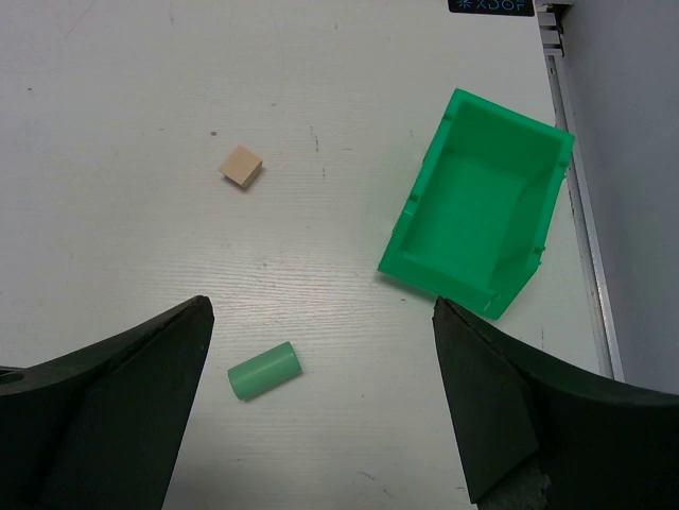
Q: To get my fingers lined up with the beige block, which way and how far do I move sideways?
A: 9.5 cm left
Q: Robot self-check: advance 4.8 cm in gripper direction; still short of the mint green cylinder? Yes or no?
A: Yes
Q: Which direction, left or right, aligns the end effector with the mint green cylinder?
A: Left
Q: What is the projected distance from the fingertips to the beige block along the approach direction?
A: 25.7 cm
